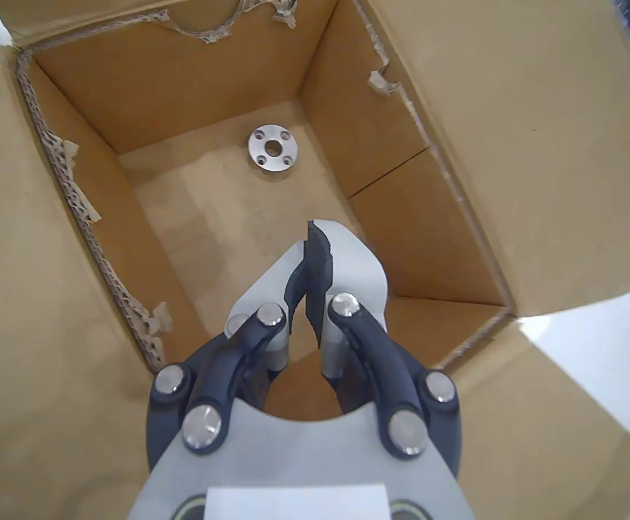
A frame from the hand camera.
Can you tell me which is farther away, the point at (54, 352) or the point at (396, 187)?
The more distant is the point at (396, 187).
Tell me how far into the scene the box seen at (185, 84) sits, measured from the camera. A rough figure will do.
It's about 0.23 meters away.
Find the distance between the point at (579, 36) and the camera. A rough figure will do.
Depth: 0.13 meters.
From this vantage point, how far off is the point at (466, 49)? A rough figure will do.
Approximately 0.16 meters.
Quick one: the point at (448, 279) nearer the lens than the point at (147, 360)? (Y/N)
N
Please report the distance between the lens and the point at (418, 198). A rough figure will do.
About 0.24 meters from the camera.
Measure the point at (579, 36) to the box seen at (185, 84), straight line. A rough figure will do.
Close to 0.29 meters.
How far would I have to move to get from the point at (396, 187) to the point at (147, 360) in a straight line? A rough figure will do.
About 0.23 meters.
